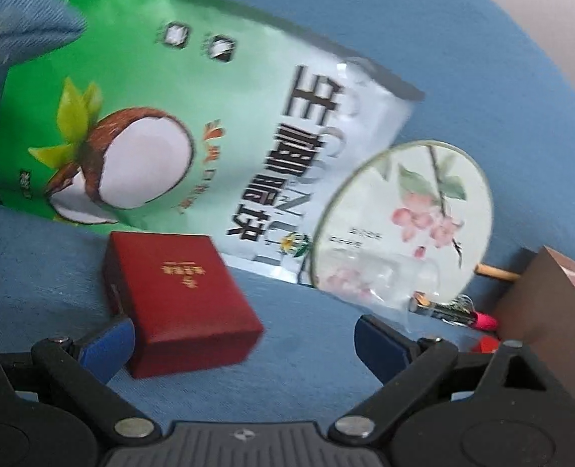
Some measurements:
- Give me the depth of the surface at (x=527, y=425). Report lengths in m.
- Approx. 0.053 meters.
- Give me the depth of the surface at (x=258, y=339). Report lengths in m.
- Approx. 0.202 meters.
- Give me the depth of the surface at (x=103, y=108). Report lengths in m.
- Approx. 0.204 meters.
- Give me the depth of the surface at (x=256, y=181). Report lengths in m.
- Approx. 0.276 meters.
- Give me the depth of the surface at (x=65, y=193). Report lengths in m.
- Approx. 0.220 meters.
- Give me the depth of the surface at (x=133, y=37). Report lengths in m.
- Approx. 0.193 meters.
